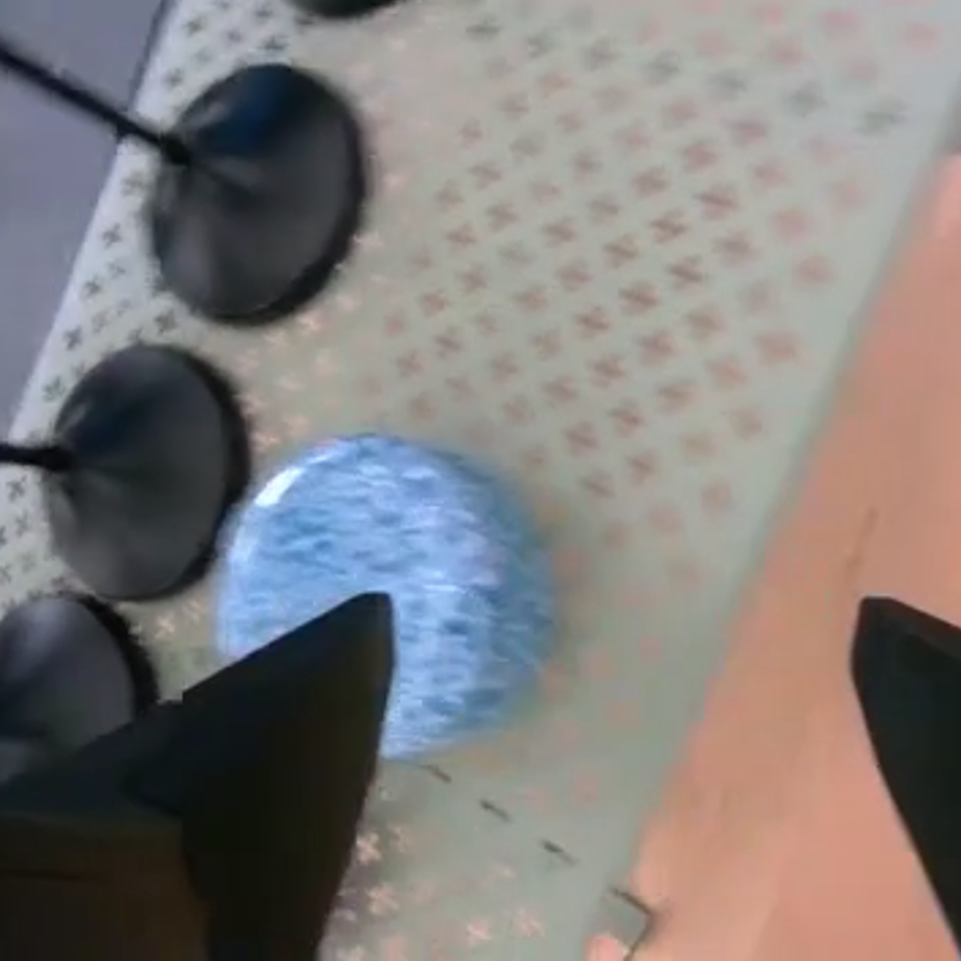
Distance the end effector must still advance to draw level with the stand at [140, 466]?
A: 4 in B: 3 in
A

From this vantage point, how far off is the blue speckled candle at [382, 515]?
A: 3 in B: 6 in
B

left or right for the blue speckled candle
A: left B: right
A

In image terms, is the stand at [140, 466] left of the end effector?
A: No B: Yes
B

